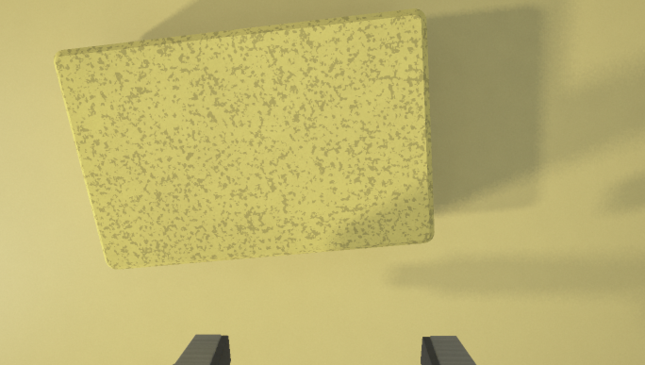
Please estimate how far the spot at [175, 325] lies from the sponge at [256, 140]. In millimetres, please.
100 mm
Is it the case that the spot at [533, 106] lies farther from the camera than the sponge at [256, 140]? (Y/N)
Y
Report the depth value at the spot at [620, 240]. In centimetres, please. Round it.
15 cm
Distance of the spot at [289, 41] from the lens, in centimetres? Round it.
11 cm
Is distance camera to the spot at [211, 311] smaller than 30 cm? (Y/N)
Y
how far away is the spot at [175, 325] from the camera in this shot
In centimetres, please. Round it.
16 cm
